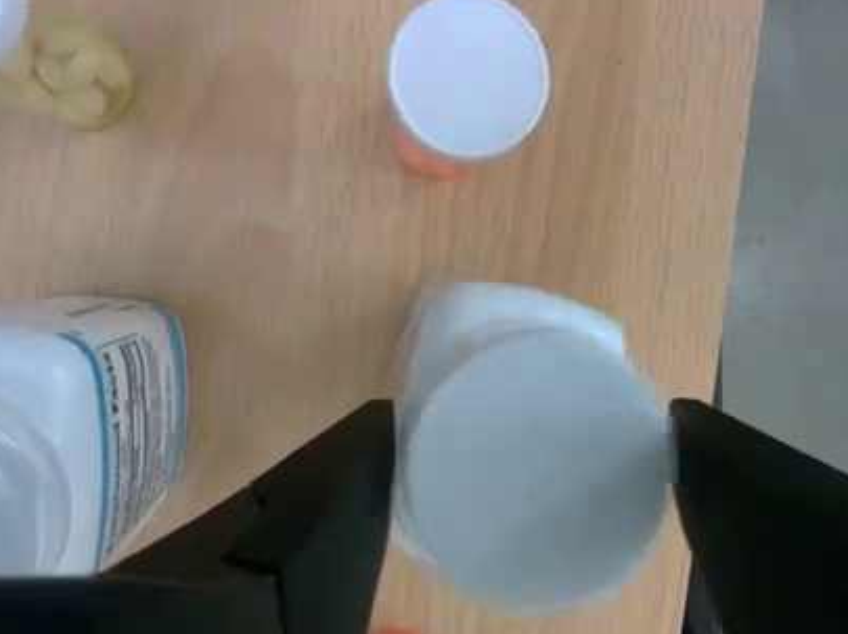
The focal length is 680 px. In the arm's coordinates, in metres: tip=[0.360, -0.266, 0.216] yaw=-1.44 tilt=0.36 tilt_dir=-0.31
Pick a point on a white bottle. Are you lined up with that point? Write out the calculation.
White bottle: pixel (537, 461)
Spot straight below the gripper: (548, 433)
Error right in the picture ≈ -0.005 m
Error up in the picture ≈ -0.001 m
Picture right, in the arm's axes = (cos(yaw), sin(yaw)) = (cos(-1.44), sin(-1.44)) = (0.130, -0.991)
Picture up, in the arm's axes = (-sin(yaw), cos(yaw)) = (0.991, 0.130)
Move = error right · picture right + error up · picture up = -0.005 · (0.130, -0.991) + (-0.001) · (0.991, 0.130) = (-0.002, 0.005) m
Target = tip + move = (0.360, -0.266) + (-0.002, 0.005) = (0.358, -0.261) m
Distance to move = √((-0.002)² + 0.005²) = 0.005 m
Lined up (within 0.02 m)? 0.005 < 0.02, so yes
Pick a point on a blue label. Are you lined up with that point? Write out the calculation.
Blue label: pixel (141, 425)
Spot straight below the gripper: (548, 433)
Error right in the picture ≈ -0.072 m
Error up in the picture ≈ -0.004 m
Picture right, in the arm's axes = (cos(yaw), sin(yaw)) = (cos(-1.44), sin(-1.44)) = (0.130, -0.991)
Picture up, in the arm's axes = (-sin(yaw), cos(yaw)) = (0.991, 0.130)
Move = error right · picture right + error up · picture up = -0.072 · (0.130, -0.991) + (-0.004) · (0.991, 0.130) = (-0.013, 0.071) m
Target = tip + move = (0.360, -0.266) + (-0.013, 0.071) = (0.347, -0.195) m
Distance to move = √((-0.013)² + 0.071²) = 0.072 m
Lined up (within 0.02 m)? 0.072 ≥ 0.02, so no
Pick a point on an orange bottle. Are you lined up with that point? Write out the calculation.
Orange bottle: pixel (467, 84)
Spot straight below the gripper: (548, 433)
Error right in the picture ≈ -0.012 m
Error up in the picture ≈ 0.055 m
Picture right, in the arm's axes = (cos(yaw), sin(yaw)) = (cos(-1.44), sin(-1.44)) = (0.130, -0.991)
Picture up, in the arm's axes = (-sin(yaw), cos(yaw)) = (0.991, 0.130)
Move = error right · picture right + error up · picture up = -0.012 · (0.130, -0.991) + 0.055 · (0.991, 0.130) = (0.053, 0.019) m
Target = tip + move = (0.360, -0.266) + (0.053, 0.019) = (0.413, -0.247) m
Distance to move = √(0.053² + 0.019²) = 0.056 m
Lined up (within 0.02 m)? 0.056 ≥ 0.02, so no
